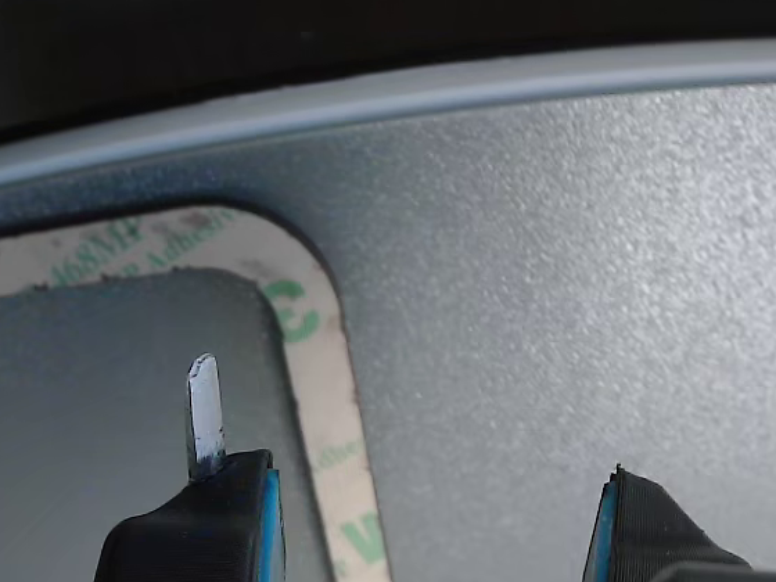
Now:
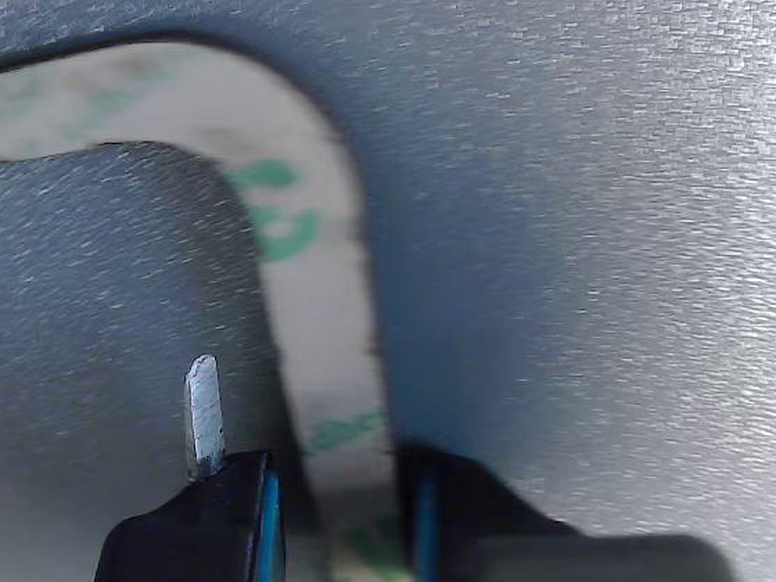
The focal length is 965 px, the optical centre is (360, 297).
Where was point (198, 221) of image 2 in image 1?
[239, 318]
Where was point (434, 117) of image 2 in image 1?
[383, 252]
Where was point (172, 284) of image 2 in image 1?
[221, 359]
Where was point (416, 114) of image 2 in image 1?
[372, 250]
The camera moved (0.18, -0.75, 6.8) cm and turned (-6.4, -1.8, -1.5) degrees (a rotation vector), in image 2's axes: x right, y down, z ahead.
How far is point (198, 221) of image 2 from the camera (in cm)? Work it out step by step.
In image 1: (239, 318)
Lens distortion: small
With the camera's turn undone = (239, 318) rotated by (6.4, 1.8, 1.5) degrees = (270, 207)
Parallax in x = 270 − 198 = 72 px
Pixels from centre = 270 − 360 = -90 px
Depth = (focal length × move right − pixels from centre × move ahead) / parallax = (965 × 0.18 − (-90) × 6.8) / 72 = (173.7 − (-612)) / 72 = 785.7 / 72 = 10.9 cm
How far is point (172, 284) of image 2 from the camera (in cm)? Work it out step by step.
In image 1: (221, 359)
Lens distortion: small
With the camera's turn undone = (221, 359) rotated by (6.4, 1.8, 1.5) degrees = (252, 248)
Parallax in x = 252 − 172 = 80 px
Pixels from centre = 252 − 360 = -108 px
Depth = (focal length × move right − pixels from centre × move ahead) / parallax = (965 × 0.18 − (-108) × 6.8) / 80 = (173.7 − (-734.4)) / 80 = 908.1 / 80 = 11.4 cm
